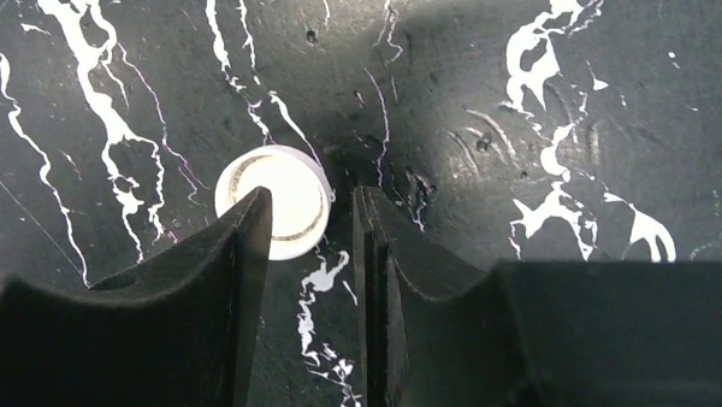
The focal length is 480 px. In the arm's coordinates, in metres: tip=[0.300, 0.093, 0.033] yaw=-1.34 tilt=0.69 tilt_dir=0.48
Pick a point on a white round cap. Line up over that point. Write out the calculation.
White round cap: pixel (284, 170)
Going straight down, the gripper lands at: (323, 179)
Offset right in the image ≈ -0.015 m
Offset up in the image ≈ 0.001 m
Image right, in the arm's axes = (cos(yaw), sin(yaw)) = (cos(-1.34), sin(-1.34)) = (0.229, -0.973)
Image up, in the arm's axes = (-sin(yaw), cos(yaw)) = (0.973, 0.229)
Move = offset right · image right + offset up · image up = -0.015 · (0.229, -0.973) + 0.001 · (0.973, 0.229) = (-0.002, 0.015) m
Target = tip + move = (0.300, 0.093) + (-0.002, 0.015) = (0.298, 0.108) m
Length of the move = √((-0.002)² + 0.015²) = 0.015 m
Lined up before the move (within 0.02 m)? 0.015 < 0.02, so yes
